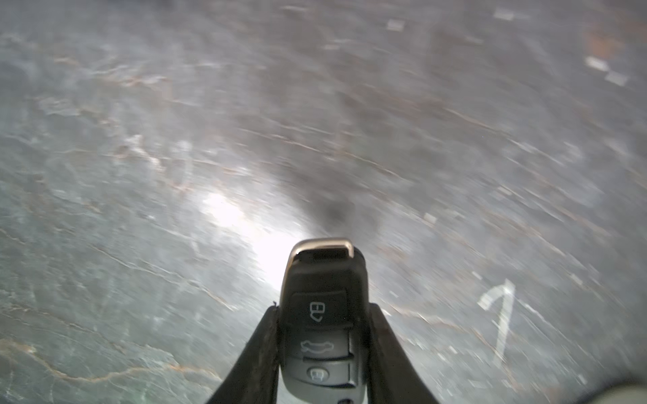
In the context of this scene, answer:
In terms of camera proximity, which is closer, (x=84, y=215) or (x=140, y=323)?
(x=84, y=215)

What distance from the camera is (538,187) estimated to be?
0.443 ft

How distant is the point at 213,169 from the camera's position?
12.6 cm

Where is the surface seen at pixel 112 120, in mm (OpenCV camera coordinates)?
(-110, -36, 118)

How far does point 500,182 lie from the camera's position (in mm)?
133

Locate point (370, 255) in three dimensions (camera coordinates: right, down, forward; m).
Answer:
(0.030, 0.037, 0.144)

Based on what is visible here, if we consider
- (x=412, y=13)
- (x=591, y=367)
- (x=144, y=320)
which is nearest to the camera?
(x=412, y=13)

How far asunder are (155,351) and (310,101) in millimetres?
190

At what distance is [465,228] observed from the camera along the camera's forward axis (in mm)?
141

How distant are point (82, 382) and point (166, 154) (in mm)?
177

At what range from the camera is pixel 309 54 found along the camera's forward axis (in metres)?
0.113

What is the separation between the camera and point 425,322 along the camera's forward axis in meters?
0.159

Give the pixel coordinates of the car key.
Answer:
(321,272)

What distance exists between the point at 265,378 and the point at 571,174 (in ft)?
0.614

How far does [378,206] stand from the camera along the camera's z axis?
0.135 m

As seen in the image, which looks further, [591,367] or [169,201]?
[591,367]

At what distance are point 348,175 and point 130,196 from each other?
0.125m

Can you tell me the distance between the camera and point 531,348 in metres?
0.168
